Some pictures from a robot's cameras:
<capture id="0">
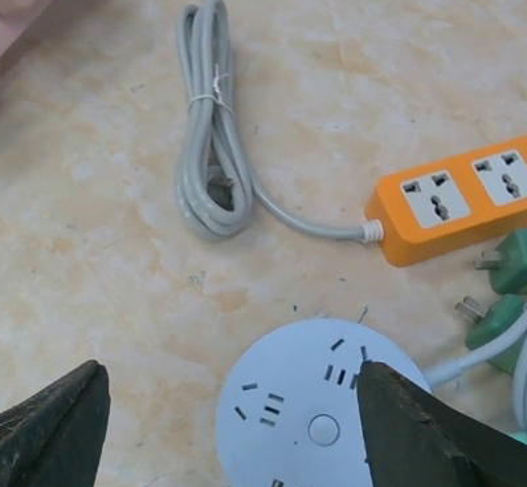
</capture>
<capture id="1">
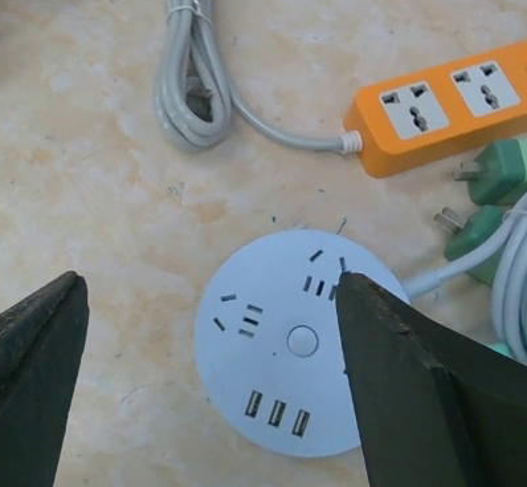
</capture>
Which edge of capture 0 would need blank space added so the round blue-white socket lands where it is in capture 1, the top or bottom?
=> Bottom.
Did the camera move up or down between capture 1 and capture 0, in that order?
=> Up.
